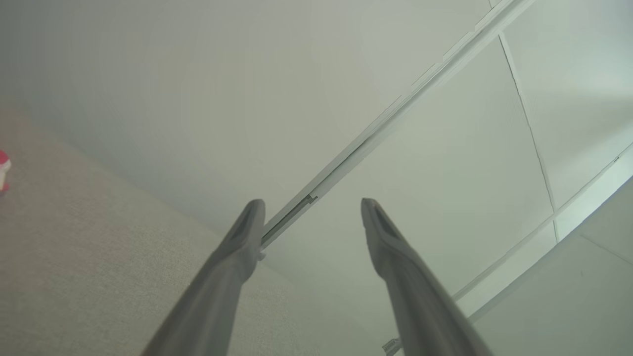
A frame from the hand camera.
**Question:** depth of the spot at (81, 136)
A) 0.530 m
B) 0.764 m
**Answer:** A) 0.530 m

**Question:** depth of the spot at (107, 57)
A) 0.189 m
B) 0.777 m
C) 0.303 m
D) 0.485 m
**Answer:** D) 0.485 m

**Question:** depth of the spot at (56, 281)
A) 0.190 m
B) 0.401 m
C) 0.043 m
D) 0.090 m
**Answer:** A) 0.190 m

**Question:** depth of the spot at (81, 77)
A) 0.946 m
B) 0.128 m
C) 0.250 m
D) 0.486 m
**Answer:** D) 0.486 m

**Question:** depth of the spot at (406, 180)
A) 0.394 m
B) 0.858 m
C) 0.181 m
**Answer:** B) 0.858 m

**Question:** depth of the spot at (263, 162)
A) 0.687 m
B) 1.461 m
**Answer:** A) 0.687 m

